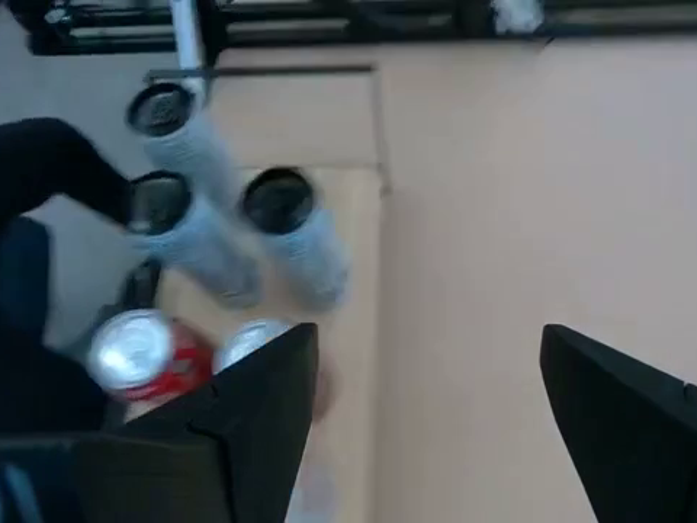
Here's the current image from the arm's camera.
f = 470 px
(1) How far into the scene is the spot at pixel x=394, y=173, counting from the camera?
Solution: 55.4cm
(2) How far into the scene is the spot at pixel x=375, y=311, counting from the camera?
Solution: 42.8cm
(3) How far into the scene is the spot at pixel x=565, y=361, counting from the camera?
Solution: 9.1cm
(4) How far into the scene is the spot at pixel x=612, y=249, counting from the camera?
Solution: 47.8cm
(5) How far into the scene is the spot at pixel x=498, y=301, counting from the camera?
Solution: 46.9cm
